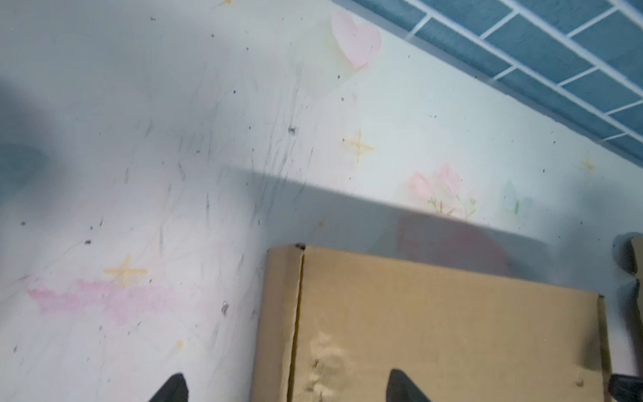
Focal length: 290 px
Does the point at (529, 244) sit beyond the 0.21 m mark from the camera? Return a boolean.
True
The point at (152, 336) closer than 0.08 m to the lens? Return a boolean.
False
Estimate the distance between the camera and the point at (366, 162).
0.258 m.
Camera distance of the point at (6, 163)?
0.145 m.
